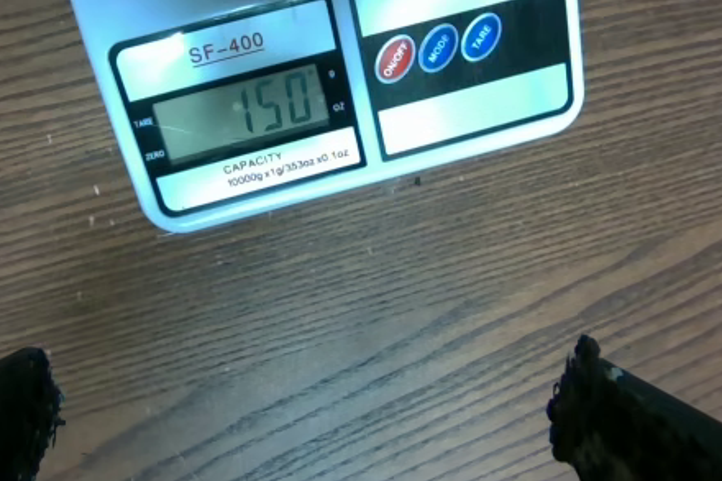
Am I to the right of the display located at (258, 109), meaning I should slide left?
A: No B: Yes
B
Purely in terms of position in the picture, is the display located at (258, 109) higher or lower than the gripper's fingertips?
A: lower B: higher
B
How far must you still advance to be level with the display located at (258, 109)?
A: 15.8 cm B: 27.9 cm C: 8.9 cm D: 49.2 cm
C
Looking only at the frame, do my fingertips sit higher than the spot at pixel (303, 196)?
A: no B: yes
A
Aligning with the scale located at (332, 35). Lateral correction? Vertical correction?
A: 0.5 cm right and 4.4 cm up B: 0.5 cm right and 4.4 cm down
A
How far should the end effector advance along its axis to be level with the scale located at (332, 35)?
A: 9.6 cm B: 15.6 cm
A
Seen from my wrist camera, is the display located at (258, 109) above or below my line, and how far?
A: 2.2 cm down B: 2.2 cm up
B
